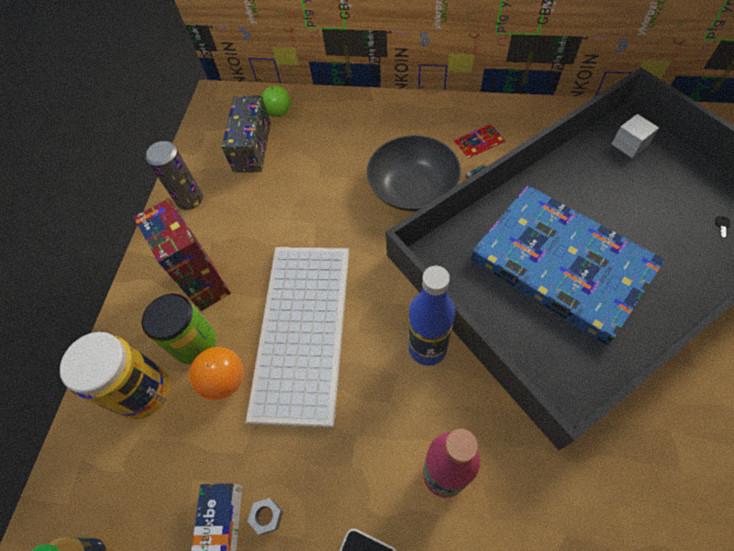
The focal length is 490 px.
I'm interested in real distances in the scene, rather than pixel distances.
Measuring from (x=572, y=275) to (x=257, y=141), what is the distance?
608 millimetres

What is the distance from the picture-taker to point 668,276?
0.80 m

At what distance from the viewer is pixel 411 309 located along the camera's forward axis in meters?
0.64

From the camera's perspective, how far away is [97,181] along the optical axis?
1834 mm

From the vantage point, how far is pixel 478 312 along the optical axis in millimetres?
789

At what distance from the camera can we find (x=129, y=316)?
831mm

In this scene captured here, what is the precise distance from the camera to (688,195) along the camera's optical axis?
0.87 meters

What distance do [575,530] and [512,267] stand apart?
37.7cm

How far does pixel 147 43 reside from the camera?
7.241 feet

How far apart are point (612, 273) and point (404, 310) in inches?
13.07

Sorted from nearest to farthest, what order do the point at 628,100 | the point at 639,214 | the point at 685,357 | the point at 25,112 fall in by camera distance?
1. the point at 685,357
2. the point at 639,214
3. the point at 628,100
4. the point at 25,112

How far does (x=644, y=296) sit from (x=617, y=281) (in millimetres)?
59

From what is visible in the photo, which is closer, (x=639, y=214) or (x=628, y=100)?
(x=639, y=214)

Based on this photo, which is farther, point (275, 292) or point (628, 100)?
point (628, 100)

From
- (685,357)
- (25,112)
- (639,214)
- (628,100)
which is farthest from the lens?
(25,112)

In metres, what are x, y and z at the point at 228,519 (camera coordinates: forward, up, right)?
(0.634, -0.314, -0.178)

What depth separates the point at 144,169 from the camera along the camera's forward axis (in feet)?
6.06

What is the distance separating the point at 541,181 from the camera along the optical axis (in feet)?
2.97

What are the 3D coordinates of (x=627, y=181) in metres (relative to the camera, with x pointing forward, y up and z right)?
(0.892, 0.170, 0.471)

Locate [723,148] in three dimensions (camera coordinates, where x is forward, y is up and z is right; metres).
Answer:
(0.871, 0.225, 0.631)

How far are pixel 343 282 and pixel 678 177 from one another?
63.4cm

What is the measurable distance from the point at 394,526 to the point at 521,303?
0.38 m
